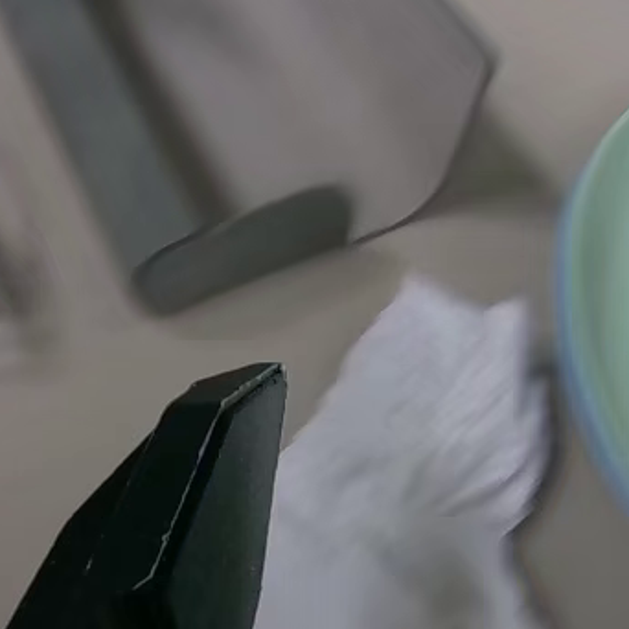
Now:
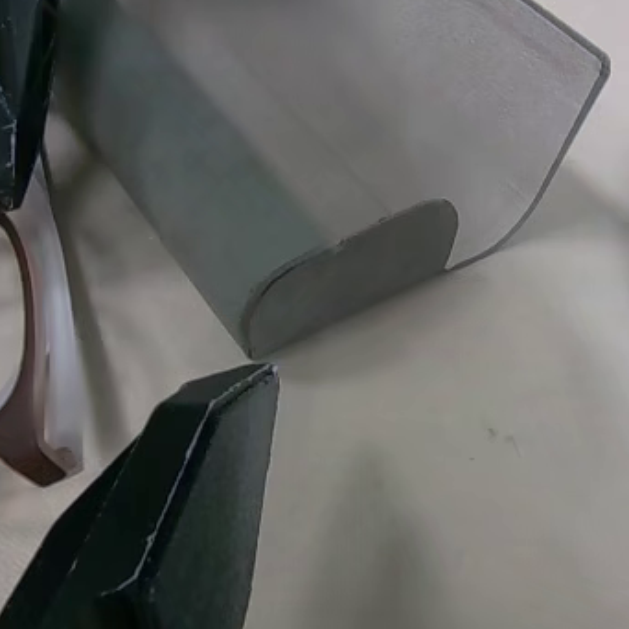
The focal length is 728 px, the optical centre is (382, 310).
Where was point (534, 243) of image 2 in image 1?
[448, 216]
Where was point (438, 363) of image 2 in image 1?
[328, 328]
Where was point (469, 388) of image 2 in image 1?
[351, 353]
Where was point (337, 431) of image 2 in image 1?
hidden
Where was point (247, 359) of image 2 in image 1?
[157, 315]
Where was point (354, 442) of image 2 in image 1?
hidden
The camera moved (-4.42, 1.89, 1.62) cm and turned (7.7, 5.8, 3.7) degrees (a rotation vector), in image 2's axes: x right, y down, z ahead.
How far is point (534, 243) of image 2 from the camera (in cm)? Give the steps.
Same point in image 1: (448, 216)
Lens distortion: small
Without the rotation = (448, 216) rotated by (-7.7, -5.8, -3.7) degrees = (371, 313)
Parallax in x = 371 - 534 = -163 px
Pixels from centre = 371 - 382 = -11 px
Depth = (focal length * move right - pixels from centre * move ahead) / parallax = (728 * (-4.42) - (-11) * 1.62) / (-163) = (-3217.76 - (-17.82)) / (-163) = -3199.94 / (-163) = 19.6 cm
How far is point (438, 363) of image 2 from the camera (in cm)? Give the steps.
Same point in image 1: (328, 328)
Lens distortion: small
Without the rotation = (328, 328) rotated by (-7.7, -5.8, -3.7) degrees = (256, 434)
Parallax in x = 256 - 438 = -182 px
Pixels from centre = 256 - 382 = -126 px
Depth = (focal length * move right - pixels from centre * move ahead) / parallax = (728 * (-4.42) - (-126) * 1.62) / (-182) = (-3217.76 - (-204.12)) / (-182) = -3013.64 / (-182) = 16.6 cm
